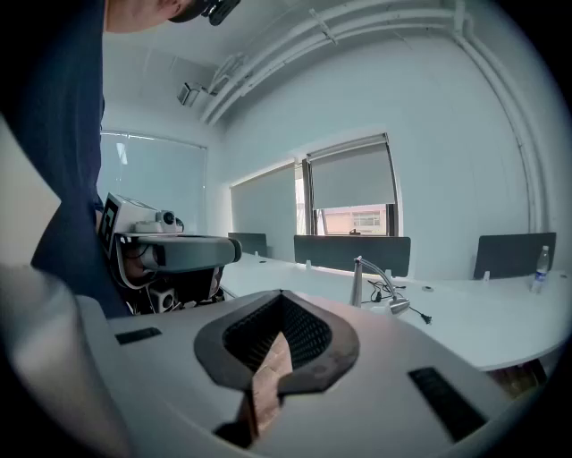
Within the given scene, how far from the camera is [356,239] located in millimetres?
789

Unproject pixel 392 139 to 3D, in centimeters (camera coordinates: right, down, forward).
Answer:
(70.6, -57.1, 65.5)

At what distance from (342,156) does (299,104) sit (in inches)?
27.68

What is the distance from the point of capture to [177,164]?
1.501 m

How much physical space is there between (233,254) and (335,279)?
0.824 metres

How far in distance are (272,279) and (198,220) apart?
1562 mm

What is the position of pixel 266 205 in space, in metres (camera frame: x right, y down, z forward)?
(-0.217, -0.253, 1.561)

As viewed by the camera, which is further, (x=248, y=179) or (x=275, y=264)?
(x=248, y=179)

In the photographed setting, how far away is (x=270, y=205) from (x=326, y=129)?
954mm

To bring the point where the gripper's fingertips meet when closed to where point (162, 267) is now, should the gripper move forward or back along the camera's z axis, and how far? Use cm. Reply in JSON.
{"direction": "back", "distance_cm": 2.1}

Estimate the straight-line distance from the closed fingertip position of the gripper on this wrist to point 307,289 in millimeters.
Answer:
671

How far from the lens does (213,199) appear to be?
1900 millimetres

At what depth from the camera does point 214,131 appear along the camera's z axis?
5.954 ft

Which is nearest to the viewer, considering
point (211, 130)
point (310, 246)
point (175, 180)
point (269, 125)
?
point (310, 246)

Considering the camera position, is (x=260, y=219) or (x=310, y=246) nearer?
(x=310, y=246)

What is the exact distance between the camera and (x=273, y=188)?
148.5cm

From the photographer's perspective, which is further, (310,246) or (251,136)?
(251,136)

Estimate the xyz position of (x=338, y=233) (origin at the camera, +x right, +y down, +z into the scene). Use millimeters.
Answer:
(586, 68, 1435)

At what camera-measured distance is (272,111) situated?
129.2 centimetres

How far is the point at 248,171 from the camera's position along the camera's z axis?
1582mm

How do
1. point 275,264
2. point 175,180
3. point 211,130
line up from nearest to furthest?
point 275,264, point 175,180, point 211,130

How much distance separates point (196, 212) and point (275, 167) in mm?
1302

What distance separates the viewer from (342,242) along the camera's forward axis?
84.6cm

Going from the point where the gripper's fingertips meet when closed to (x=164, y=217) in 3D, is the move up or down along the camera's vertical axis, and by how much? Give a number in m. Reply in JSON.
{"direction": "up", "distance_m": 0.065}

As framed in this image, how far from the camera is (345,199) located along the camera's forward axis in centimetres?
107.1

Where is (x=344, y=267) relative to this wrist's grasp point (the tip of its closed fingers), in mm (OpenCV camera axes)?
(407, 224, 742)

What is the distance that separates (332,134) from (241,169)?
1.206 m
